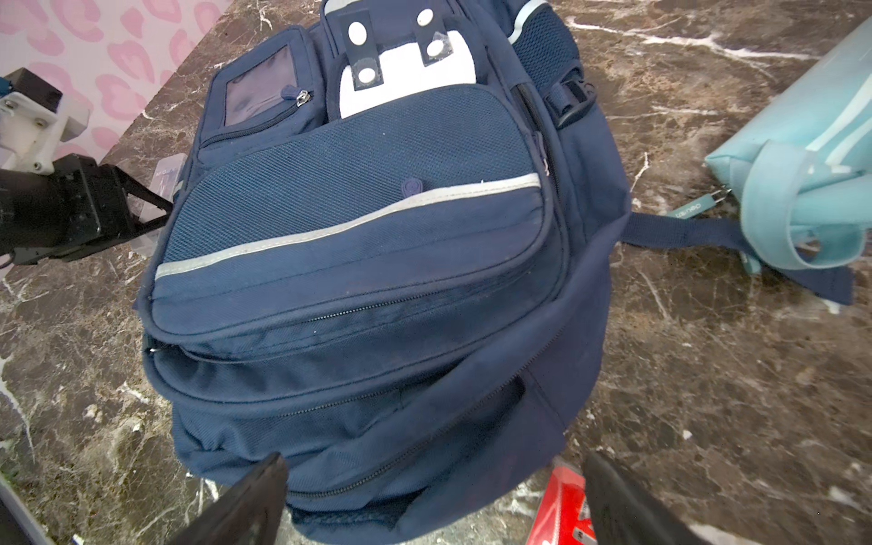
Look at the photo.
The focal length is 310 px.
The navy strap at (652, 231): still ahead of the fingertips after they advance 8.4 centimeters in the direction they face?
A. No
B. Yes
B. Yes

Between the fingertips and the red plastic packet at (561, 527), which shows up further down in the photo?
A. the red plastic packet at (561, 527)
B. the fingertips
A. the red plastic packet at (561, 527)

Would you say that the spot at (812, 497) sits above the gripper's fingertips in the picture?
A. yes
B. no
B. no

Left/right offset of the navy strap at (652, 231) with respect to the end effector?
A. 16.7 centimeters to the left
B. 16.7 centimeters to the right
B. 16.7 centimeters to the right

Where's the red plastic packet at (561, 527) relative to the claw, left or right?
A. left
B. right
B. right

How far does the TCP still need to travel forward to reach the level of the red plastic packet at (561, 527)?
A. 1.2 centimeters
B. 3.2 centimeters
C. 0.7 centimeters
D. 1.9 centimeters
B. 3.2 centimeters

